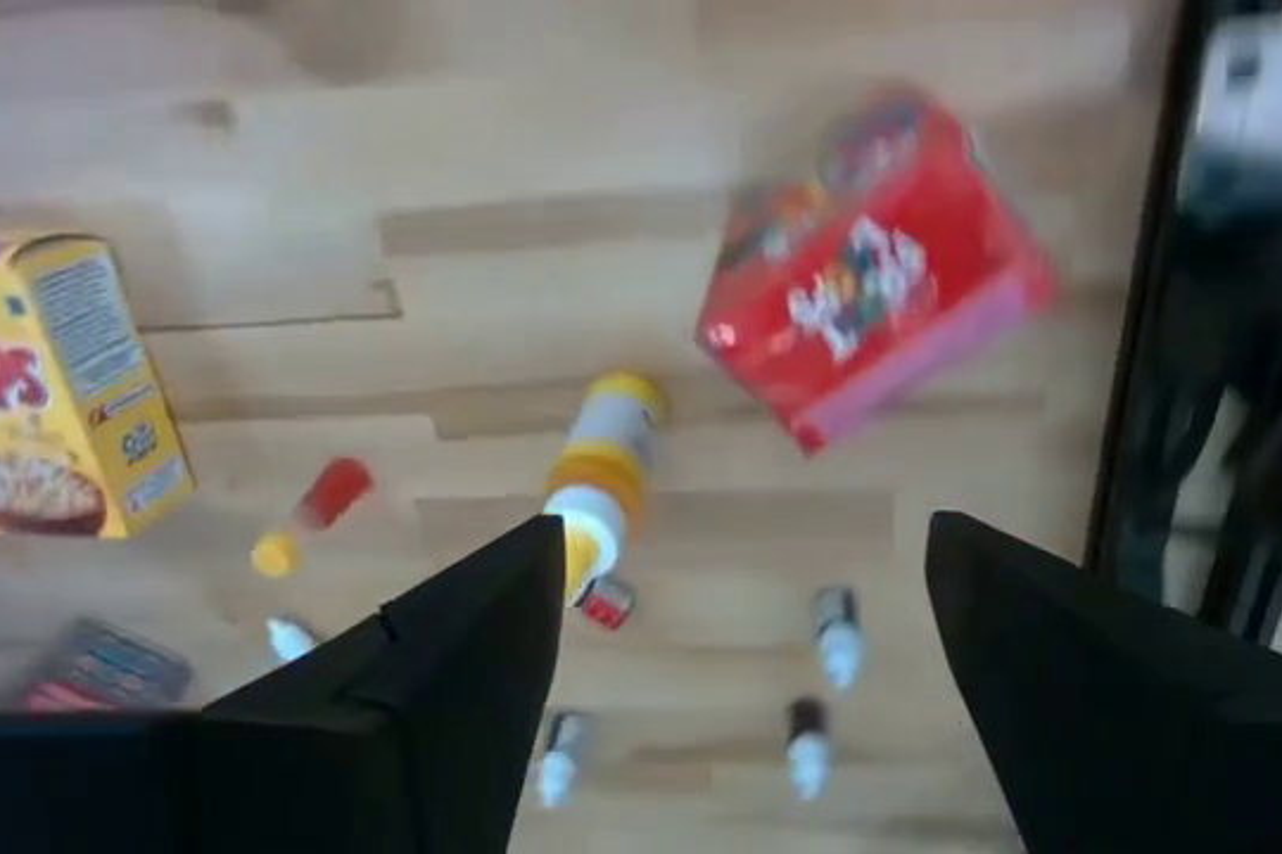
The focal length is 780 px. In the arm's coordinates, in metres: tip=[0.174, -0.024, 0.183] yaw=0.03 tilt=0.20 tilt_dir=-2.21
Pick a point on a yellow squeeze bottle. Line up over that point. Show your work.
Yellow squeeze bottle: pixel (597, 478)
Spot straight below the gripper: (780, 348)
Gap right in the picture ≈ -0.056 m
Gap up in the picture ≈ -0.068 m
Picture right, in the arm's axes = (cos(yaw), sin(yaw)) = (cos(0.03), sin(0.03)) = (1.000, 0.030)
Picture up, in the arm's axes = (-sin(yaw), cos(yaw)) = (-0.030, 1.000)
Move = gap right * picture right + gap up * picture up = -0.056 * (1.000, 0.030) + (-0.068) * (-0.030, 1.000) = (-0.054, -0.070) m
Target = tip + move = (0.174, -0.024) + (-0.054, -0.070) = (0.120, -0.094) m
Distance to move = sqrt((-0.054)^2 + (-0.070)^2) = 0.088 m
Lined up already (within 0.02 m)? 0.088 >= 0.02, so no
